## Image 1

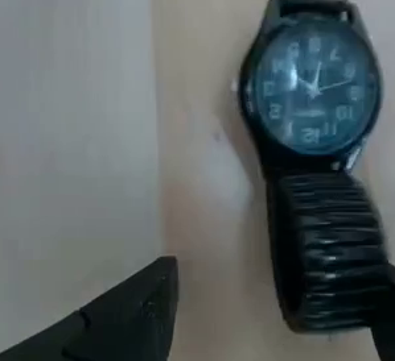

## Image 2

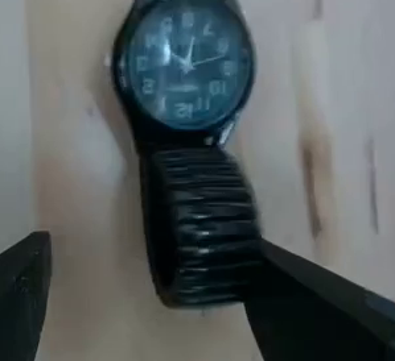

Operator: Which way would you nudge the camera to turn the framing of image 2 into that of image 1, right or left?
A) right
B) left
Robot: B
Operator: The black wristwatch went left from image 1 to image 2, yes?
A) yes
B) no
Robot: A
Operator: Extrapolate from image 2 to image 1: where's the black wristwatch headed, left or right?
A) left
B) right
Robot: B
